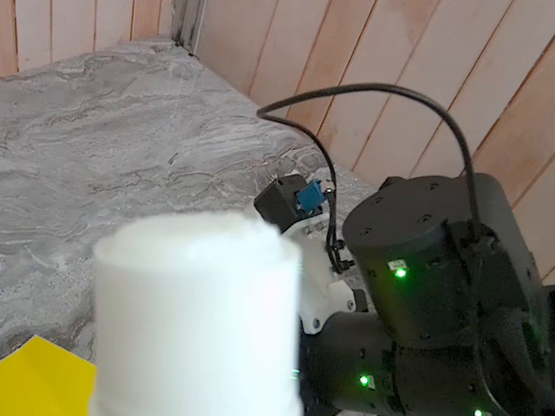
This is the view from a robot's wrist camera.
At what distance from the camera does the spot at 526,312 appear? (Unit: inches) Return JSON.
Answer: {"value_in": 9.7}
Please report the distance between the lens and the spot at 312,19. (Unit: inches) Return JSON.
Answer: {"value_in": 28.4}
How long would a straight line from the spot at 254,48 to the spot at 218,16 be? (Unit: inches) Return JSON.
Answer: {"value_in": 3.0}
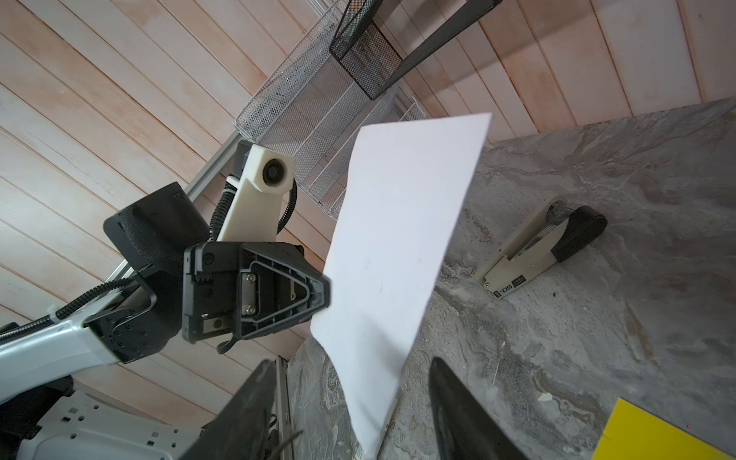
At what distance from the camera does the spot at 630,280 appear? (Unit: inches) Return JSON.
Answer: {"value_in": 9.9}
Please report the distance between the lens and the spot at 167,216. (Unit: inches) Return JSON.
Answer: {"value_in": 8.9}
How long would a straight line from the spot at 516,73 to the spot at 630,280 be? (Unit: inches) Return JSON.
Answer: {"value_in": 14.2}
